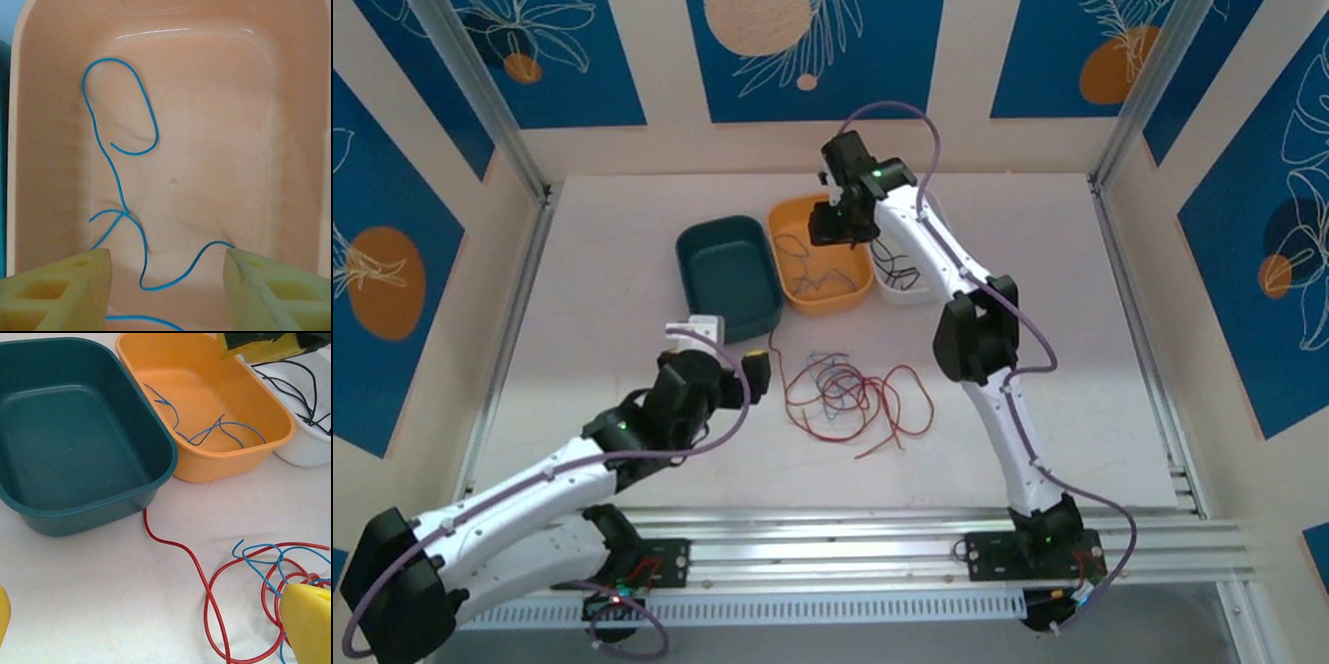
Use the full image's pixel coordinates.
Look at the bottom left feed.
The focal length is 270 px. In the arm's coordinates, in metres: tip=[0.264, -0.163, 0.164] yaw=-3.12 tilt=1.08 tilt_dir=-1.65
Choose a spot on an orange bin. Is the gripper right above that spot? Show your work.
Orange bin: at (229, 457)
Spot straight below the gripper: (109, 650)
Gap right in the picture ≈ 0.100 m
Gap up in the picture ≈ 0.161 m
Picture right, in the arm's axes = (cos(yaw), sin(yaw)) = (cos(-3.12), sin(-3.12)) = (-1.000, -0.022)
Picture up, in the arm's axes = (-sin(yaw), cos(yaw)) = (0.022, -1.000)
Move = gap right × picture right + gap up × picture up = 0.100 × (-1.000, -0.022) + 0.161 × (0.022, -1.000) = (-0.096, -0.163) m
New position = tip + move = (0.264, -0.163) + (-0.096, -0.163) = (0.168, -0.326) m
Length of the move = √((-0.096)² + (-0.163)²) = 0.189 m
Lined up (within 0.02 m)? 0.189 ≥ 0.02, so no
